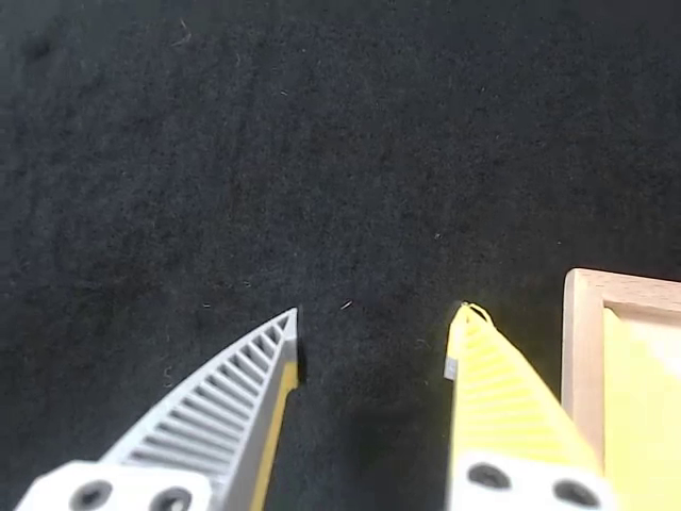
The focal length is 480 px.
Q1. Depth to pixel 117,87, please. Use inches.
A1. The distance between the lens and pixel 117,87 is 7.4 inches.

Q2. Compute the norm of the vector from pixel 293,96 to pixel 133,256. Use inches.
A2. The distance separating pixel 293,96 and pixel 133,256 is roughly 3.2 inches.

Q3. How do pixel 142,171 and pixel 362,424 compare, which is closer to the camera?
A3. Between pixel 142,171 and pixel 362,424, the one that comes first in depth is pixel 362,424.

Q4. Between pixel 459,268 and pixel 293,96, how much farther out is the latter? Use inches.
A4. Along the viewing axis, pixel 293,96 lies beyond pixel 459,268 by 0.9 inches.

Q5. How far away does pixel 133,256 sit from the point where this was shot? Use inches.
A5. Judging by eye, pixel 133,256 is 6.5 inches from the camera.

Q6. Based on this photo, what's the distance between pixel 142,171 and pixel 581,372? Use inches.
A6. The 3D distance between pixel 142,171 and pixel 581,372 comes to 6.2 inches.

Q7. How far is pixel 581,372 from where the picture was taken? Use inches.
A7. Pixel 581,372 has a depth from the camera of 5.6 inches.

